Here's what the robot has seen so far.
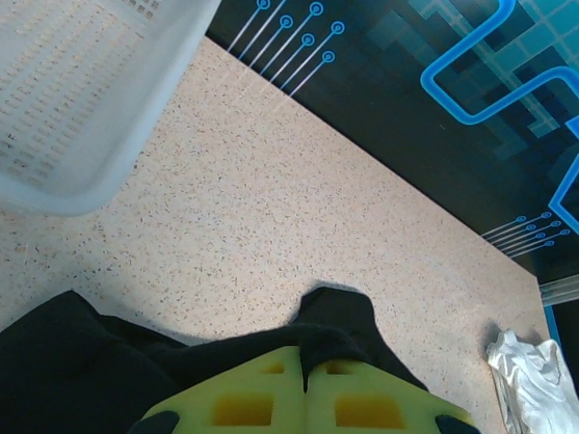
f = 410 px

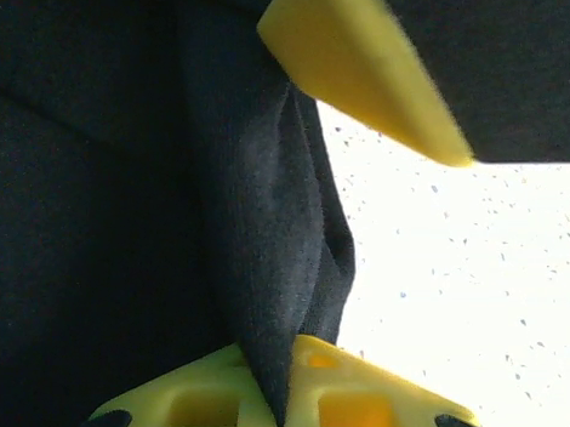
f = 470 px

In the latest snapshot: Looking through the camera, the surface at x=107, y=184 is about 0.10 m away.
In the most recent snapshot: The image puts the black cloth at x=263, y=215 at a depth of 0.08 m.
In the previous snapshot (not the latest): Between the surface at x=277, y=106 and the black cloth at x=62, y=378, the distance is 0.43 m.
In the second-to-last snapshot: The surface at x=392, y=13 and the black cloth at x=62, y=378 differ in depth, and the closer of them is the black cloth at x=62, y=378.
